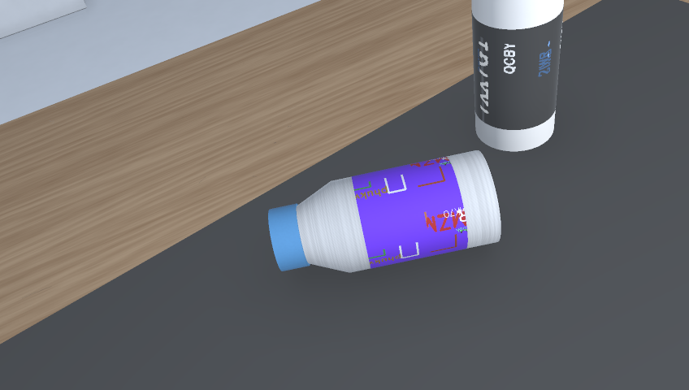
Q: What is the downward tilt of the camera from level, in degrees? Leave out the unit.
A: 43
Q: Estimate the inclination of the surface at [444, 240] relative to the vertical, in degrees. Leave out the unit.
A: 1
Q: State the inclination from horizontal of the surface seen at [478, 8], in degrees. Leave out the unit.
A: 90
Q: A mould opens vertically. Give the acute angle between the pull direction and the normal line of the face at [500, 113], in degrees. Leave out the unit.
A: 90
